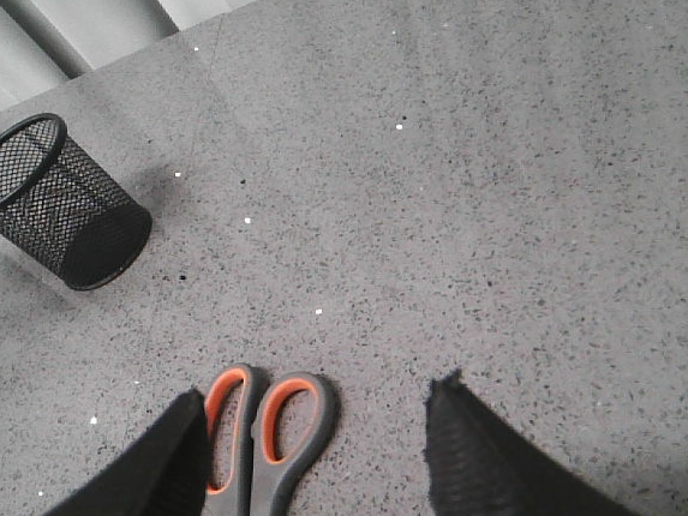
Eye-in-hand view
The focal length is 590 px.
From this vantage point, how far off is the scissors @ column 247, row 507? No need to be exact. approximately 275 mm
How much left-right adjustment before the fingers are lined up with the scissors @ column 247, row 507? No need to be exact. left 33 mm
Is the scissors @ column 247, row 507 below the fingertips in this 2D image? yes
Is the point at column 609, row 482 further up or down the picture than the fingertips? down
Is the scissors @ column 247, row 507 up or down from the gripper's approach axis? down
